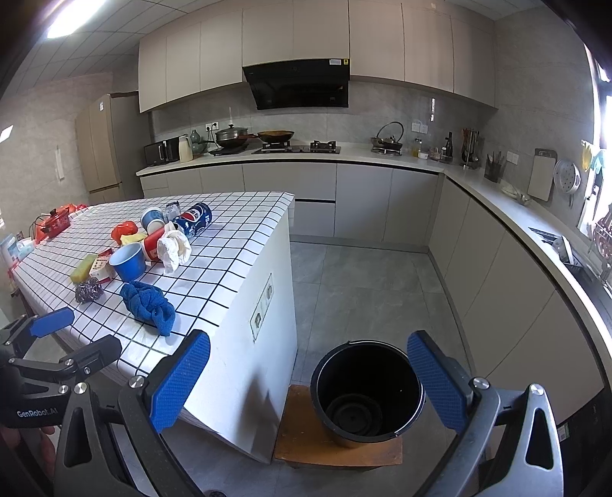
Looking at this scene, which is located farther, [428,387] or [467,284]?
[467,284]

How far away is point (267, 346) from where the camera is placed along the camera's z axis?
2.120 feet

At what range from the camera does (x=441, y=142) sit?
5.677 feet

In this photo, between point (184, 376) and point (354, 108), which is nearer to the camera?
point (184, 376)

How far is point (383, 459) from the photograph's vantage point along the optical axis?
17.06 inches

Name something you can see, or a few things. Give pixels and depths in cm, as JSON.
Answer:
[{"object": "low wooden stool", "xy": [306, 444], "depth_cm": 48.5}]

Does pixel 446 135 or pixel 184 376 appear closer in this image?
pixel 184 376

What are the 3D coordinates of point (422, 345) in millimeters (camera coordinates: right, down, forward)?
(54, 38, 96)

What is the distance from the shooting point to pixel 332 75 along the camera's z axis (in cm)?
141.1

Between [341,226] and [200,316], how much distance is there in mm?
1704

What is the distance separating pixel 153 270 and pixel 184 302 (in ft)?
0.473

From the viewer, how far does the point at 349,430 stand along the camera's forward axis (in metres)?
0.510

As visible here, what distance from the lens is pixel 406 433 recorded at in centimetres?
78.7

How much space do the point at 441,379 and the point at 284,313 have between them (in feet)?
2.641

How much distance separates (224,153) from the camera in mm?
1807

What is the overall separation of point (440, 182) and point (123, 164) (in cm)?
291.8

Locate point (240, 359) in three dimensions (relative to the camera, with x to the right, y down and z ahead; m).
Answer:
(-0.141, 0.200, 0.449)

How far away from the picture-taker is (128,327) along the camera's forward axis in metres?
0.281
